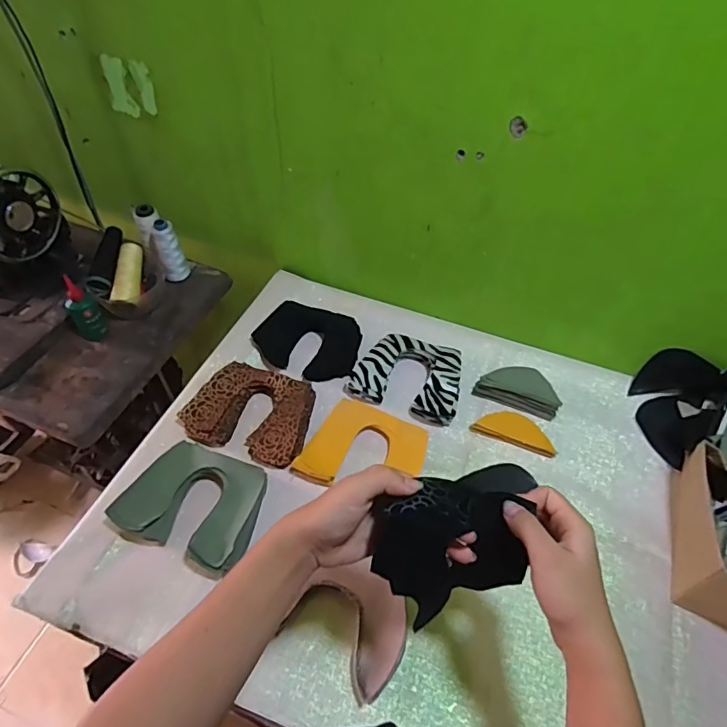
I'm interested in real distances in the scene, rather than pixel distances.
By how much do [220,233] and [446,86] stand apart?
53.0 cm

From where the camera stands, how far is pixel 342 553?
37.8cm

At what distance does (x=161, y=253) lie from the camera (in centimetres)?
87.3

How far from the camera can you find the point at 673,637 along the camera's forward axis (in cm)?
55.9

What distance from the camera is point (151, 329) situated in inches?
32.66

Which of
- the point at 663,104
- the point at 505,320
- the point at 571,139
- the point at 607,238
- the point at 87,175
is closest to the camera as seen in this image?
the point at 663,104

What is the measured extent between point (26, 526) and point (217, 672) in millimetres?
1424

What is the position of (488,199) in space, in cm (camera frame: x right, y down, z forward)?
(16.8, -22.1, 67.6)

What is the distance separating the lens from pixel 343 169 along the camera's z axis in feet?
2.414

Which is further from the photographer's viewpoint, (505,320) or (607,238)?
(505,320)

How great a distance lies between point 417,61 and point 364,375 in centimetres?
40.6

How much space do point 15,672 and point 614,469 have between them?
1381 mm

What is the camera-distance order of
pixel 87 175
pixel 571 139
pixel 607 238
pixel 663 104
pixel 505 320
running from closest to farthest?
1. pixel 663 104
2. pixel 571 139
3. pixel 607 238
4. pixel 505 320
5. pixel 87 175

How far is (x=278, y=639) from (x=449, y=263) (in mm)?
551

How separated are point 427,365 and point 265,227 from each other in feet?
1.264

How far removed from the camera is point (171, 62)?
0.735 m

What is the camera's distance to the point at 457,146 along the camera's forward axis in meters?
0.637

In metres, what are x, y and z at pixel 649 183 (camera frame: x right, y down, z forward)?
(0.335, -0.211, 0.587)

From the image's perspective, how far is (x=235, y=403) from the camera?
72.1 cm

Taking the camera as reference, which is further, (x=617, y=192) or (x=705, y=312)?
(x=705, y=312)

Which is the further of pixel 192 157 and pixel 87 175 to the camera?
pixel 87 175

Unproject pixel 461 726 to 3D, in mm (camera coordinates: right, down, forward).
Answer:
(98, 361, 504)

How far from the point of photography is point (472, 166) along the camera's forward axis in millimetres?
651
